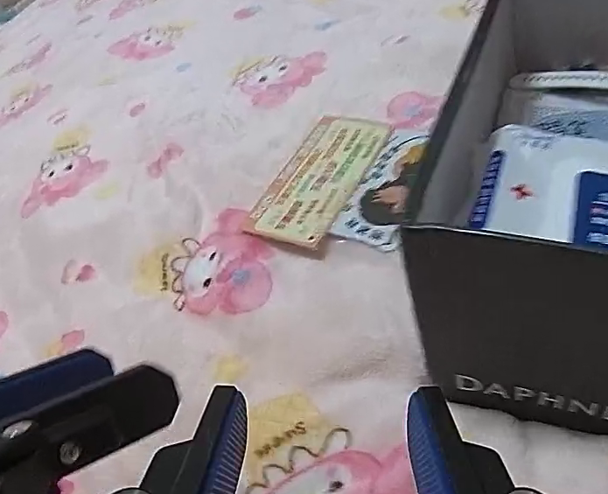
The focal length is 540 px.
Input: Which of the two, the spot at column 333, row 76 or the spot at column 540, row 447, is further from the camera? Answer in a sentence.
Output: That's the spot at column 333, row 76.
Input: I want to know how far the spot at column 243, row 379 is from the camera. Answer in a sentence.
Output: Its depth is about 10.0 inches.
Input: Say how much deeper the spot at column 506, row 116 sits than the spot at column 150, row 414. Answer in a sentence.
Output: Depth difference is 5.8 inches.
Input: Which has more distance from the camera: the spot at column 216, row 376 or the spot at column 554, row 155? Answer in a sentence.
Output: The spot at column 216, row 376, it's more distant.
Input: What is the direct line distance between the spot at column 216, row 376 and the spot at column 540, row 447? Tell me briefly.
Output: About 6.1 inches apart.
